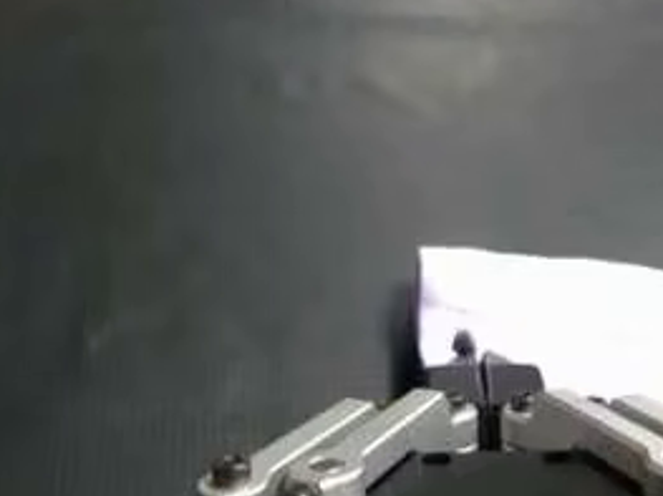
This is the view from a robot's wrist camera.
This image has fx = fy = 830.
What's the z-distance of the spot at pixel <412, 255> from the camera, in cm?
30
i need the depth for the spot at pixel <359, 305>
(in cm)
28
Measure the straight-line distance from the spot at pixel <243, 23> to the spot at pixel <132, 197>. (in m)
0.12
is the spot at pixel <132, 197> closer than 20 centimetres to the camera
no
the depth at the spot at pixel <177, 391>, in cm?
26
